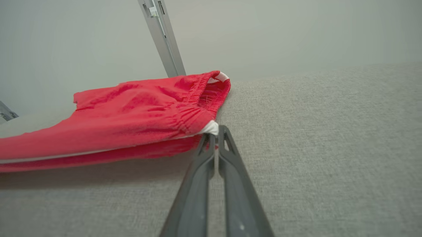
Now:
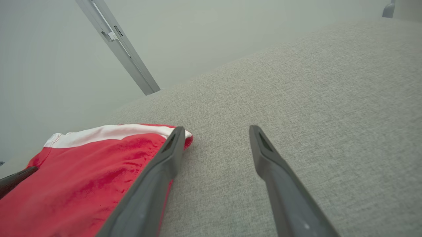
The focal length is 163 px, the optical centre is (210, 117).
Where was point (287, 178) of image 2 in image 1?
on the gripper
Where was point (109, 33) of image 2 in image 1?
[151, 7]
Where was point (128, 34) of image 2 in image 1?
[170, 12]
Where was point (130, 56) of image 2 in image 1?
[165, 37]
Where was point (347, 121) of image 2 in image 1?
out of view
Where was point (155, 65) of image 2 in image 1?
[189, 52]
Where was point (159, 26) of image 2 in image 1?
[206, 11]
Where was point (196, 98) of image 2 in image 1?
[248, 115]
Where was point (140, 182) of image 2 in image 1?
on the gripper
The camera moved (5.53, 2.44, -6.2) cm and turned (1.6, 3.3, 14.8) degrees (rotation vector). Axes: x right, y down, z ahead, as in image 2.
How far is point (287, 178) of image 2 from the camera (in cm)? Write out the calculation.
In image 1: it moves with the camera, so can't triangulate
Estimated depth ≈ 6.9 cm
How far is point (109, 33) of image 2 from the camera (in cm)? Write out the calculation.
In image 1: (151, 7)
Lens distortion: small
With the camera's turn undone = (151, 7) rotated by (-1.6, -3.3, -14.8) degrees = (115, 31)
Shift in x = 115 − 109 = 6 px, too small to triangulate
Estimated depth ≈ 53.3 cm
